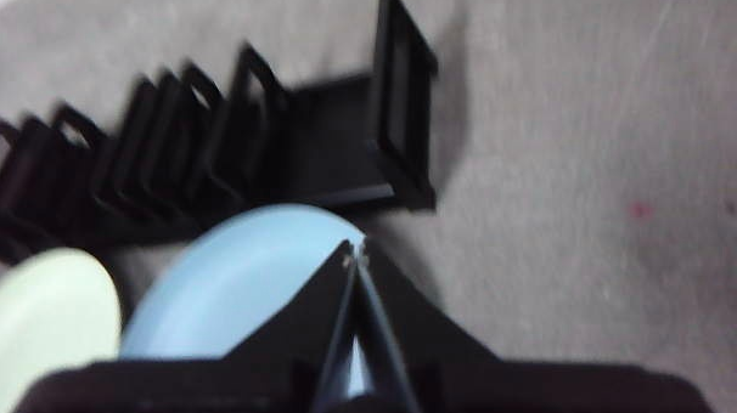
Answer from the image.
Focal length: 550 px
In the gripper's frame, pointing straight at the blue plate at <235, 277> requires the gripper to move down.
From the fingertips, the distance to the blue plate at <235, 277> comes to 9.3 in.
